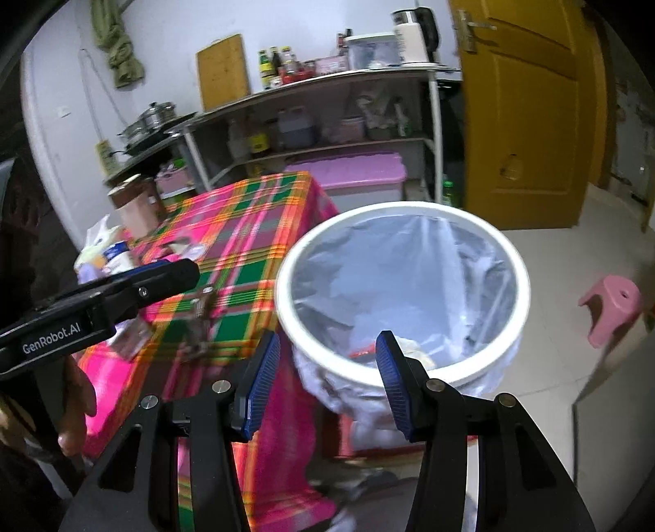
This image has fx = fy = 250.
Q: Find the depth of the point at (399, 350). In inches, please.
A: I'd say 3.9 in.
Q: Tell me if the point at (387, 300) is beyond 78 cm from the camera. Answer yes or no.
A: no
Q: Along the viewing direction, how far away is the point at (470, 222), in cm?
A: It's about 25.7 cm away.
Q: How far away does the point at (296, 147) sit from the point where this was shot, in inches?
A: Roughly 45.1 in from the viewpoint.
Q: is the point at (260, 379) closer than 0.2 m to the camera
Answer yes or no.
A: yes
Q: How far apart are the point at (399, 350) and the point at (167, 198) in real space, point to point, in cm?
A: Straight line: 141.4 cm.
